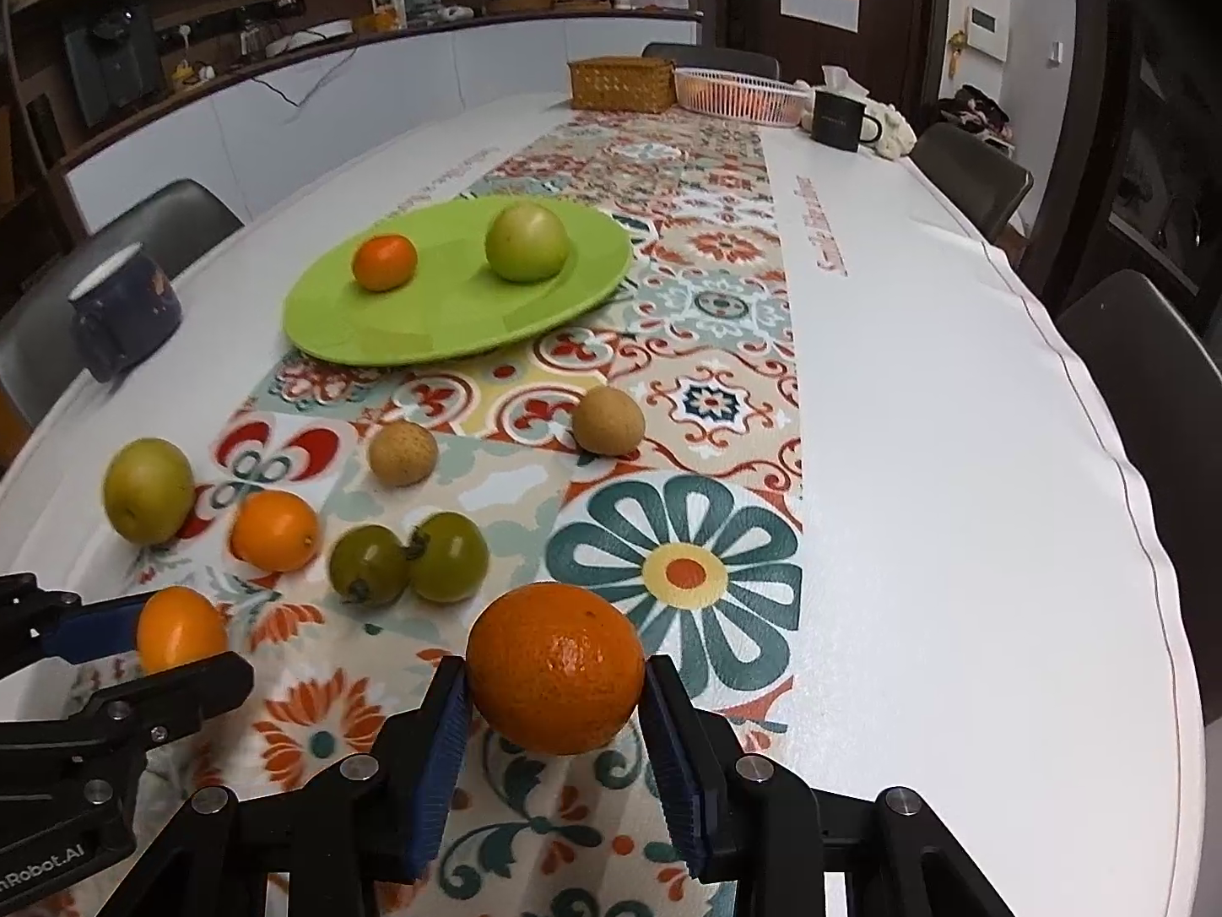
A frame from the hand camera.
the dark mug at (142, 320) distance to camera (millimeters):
289
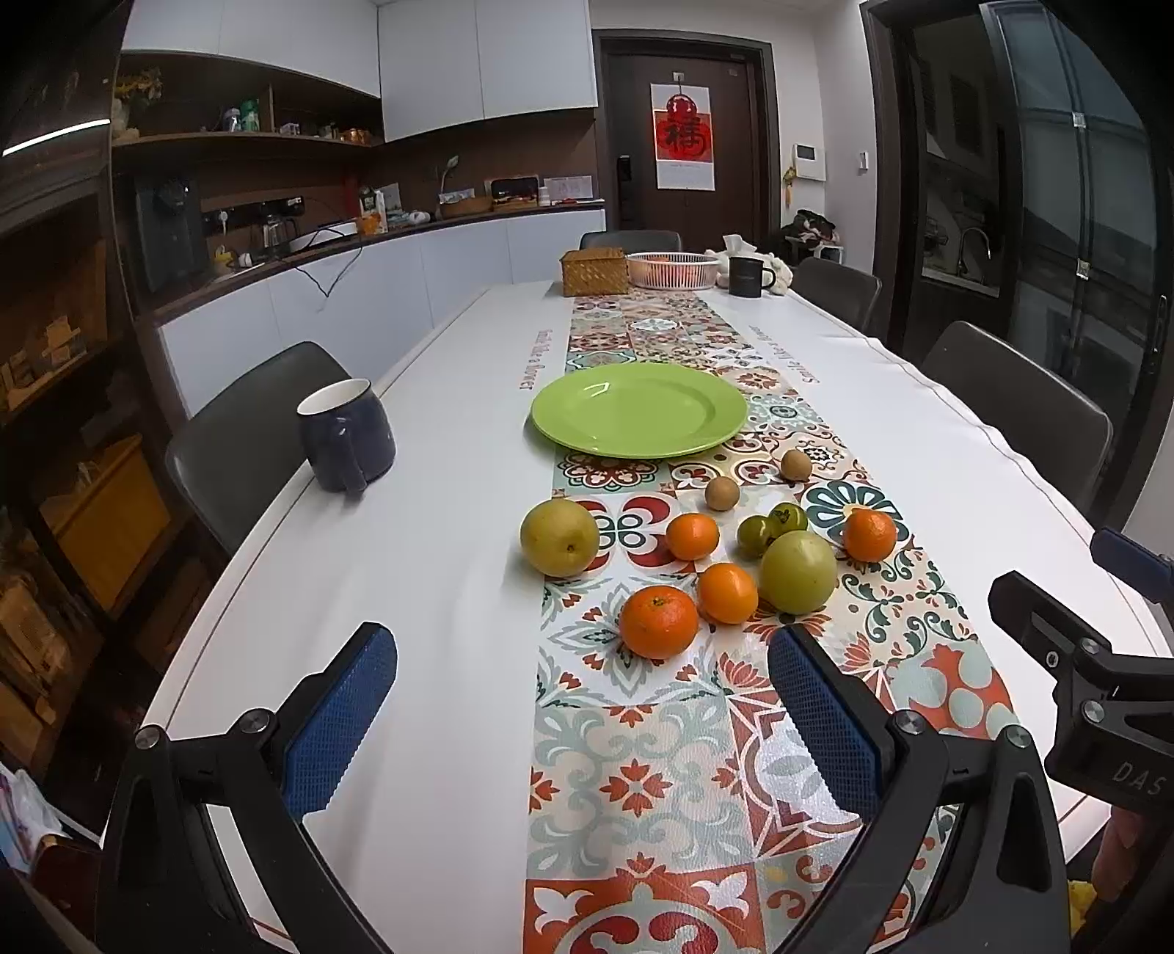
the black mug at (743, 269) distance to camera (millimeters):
938
